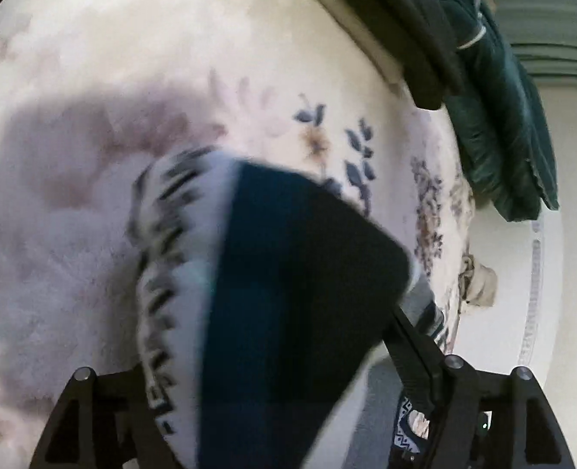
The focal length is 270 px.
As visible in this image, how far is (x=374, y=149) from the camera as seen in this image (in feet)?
0.712

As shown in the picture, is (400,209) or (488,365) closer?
(400,209)

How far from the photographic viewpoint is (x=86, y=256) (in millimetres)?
70

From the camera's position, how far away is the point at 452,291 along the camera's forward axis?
1.844 feet

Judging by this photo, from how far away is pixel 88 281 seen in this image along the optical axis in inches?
2.77

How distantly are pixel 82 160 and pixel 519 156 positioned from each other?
784mm

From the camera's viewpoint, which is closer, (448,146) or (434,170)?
(434,170)

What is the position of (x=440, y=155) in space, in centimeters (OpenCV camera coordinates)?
(27.2, -14.3, 41.1)

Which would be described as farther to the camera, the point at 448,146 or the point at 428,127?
the point at 448,146

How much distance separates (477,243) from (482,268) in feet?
0.460

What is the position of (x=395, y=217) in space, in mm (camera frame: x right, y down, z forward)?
(111, -18, 262)

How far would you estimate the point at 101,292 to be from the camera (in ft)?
0.243

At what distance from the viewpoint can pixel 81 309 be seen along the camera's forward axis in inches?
2.67

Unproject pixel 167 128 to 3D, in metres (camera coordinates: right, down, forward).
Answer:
(-0.048, -0.042, 0.093)

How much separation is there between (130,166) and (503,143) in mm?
745

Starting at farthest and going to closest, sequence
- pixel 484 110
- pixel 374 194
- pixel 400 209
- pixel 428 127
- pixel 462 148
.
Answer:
pixel 462 148 > pixel 484 110 > pixel 428 127 > pixel 400 209 > pixel 374 194

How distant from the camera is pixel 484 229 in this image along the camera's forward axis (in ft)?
2.834

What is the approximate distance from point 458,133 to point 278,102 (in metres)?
0.583

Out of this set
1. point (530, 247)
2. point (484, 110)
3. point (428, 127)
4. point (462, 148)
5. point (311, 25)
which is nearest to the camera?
point (311, 25)

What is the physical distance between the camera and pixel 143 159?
0.087 m

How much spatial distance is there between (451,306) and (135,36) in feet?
2.461

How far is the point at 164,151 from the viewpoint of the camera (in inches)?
3.66

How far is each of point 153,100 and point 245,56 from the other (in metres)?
0.056
